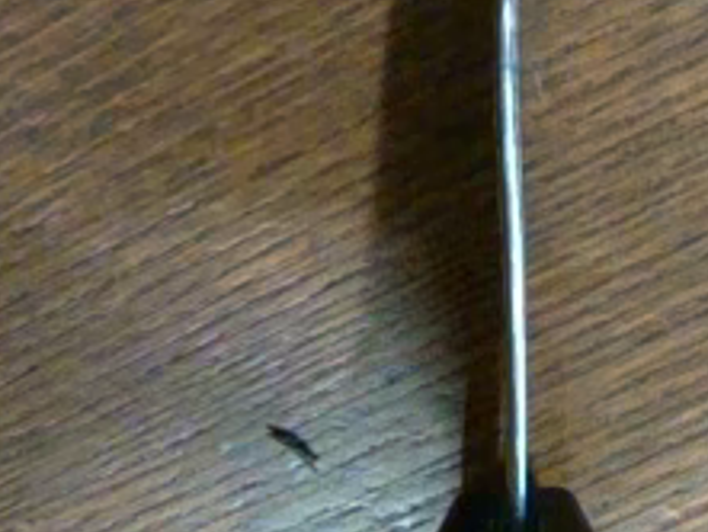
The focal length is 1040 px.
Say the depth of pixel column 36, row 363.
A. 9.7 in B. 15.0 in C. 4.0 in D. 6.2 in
C.
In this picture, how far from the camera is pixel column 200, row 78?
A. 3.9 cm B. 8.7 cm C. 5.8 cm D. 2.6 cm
B.
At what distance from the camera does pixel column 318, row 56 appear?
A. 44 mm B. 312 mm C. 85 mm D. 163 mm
C.
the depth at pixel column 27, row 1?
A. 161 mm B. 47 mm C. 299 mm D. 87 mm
D.
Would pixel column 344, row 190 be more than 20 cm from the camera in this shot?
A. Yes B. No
B.
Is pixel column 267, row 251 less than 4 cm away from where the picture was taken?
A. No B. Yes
A.
